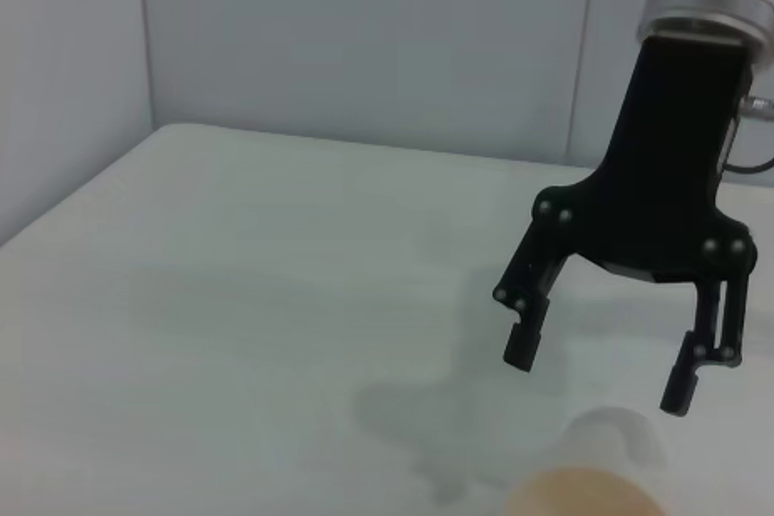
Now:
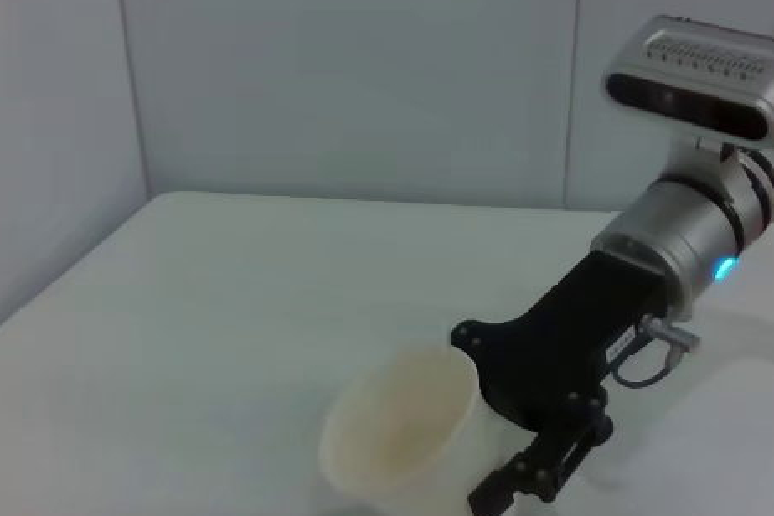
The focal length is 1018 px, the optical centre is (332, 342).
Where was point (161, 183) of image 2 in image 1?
[167, 114]
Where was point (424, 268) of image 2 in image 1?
[425, 213]
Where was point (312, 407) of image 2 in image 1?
[309, 340]
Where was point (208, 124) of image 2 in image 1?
[218, 56]
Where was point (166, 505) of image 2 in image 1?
[164, 423]
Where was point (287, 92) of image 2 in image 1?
[299, 29]
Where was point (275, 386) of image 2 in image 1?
[274, 317]
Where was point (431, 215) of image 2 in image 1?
[434, 161]
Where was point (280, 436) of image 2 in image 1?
[277, 365]
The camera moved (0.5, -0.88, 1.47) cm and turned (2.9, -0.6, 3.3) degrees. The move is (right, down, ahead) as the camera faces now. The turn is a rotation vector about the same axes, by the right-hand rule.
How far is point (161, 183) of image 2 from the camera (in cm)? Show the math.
Match in image 1: (167, 114)
Lens distortion: small
With the camera's turn undone = (167, 114) rotated by (-2.9, 0.6, -3.3) degrees = (168, 177)
Parallax in x = 168 - 161 = 7 px, too small to triangulate
Depth ≈ 93.1 cm
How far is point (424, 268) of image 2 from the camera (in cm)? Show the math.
Match in image 1: (425, 213)
Lens distortion: small
With the camera's turn undone = (425, 213) rotated by (-2.9, 0.6, -3.3) degrees = (429, 260)
Parallax in y = 260 - 268 = -8 px, too small to triangulate
Depth ≈ 77.3 cm
